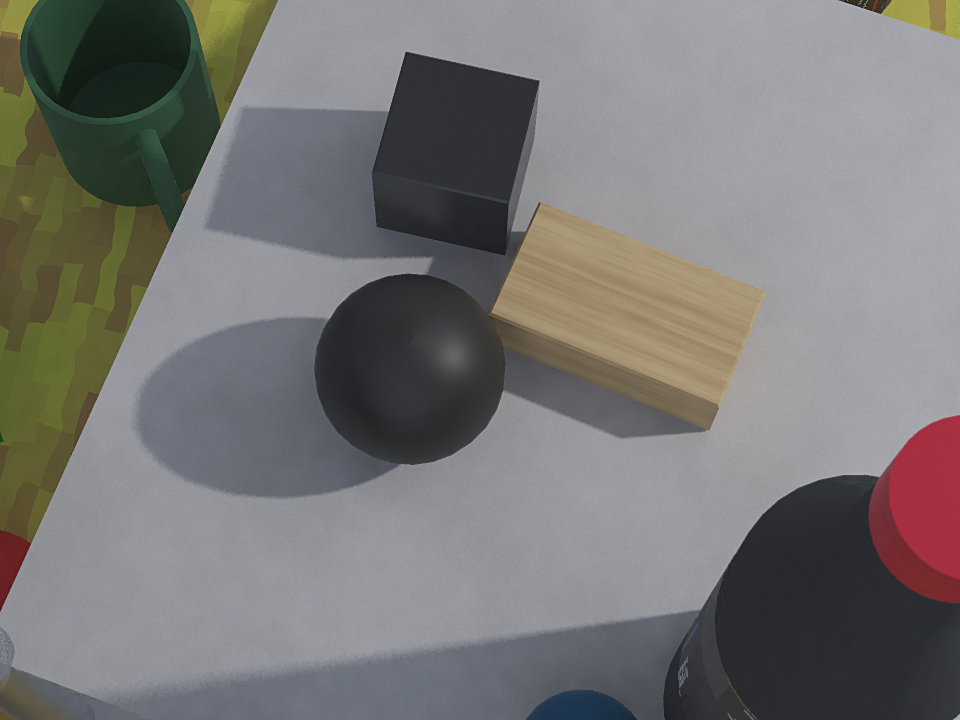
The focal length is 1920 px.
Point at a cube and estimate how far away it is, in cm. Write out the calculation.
Position in the image: (454, 152)
Endpoints: (434, 239), (473, 66)
Span in pixels = sqrt((473 - 434)**2 + (239 - 66)**2) = 177 px
Actual span ~ 5.6 cm
Depth = focal length * actual span / span in pixels = 1920 * 5.6 / 177 = 60.7 cm
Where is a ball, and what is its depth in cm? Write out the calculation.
Position in the image: (409, 369)
Endpoints: (342, 436), (476, 302)
Span in pixels = sqrt((476 - 342)**2 + (436 - 302)**2) = 190 px
Actual span ~ 5.4 cm
Depth = focal length * actual span / span in pixels = 1920 * 5.4 / 190 = 54.6 cm
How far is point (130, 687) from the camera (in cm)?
55.0
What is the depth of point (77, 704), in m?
0.647
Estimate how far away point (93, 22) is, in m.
0.870
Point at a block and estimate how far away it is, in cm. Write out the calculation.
Position in the image: (624, 315)
Endpoints: (509, 268), (737, 361)
Span in pixels = sqrt((737 - 509)**2 + (361 - 268)**2) = 246 px
Actual span ~ 7.2 cm
Depth = focal length * actual span / span in pixels = 1920 * 7.2 / 246 = 56.2 cm
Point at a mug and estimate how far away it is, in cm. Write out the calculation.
Position in the image: (121, 80)
Endpoints: (49, 130), (212, 89)
Span in pixels = sqrt((212 - 49)**2 + (130 - 89)**2) = 168 px
Actual span ~ 7.4 cm
Depth = focal length * actual span / span in pixels = 1920 * 7.4 / 168 = 84.6 cm
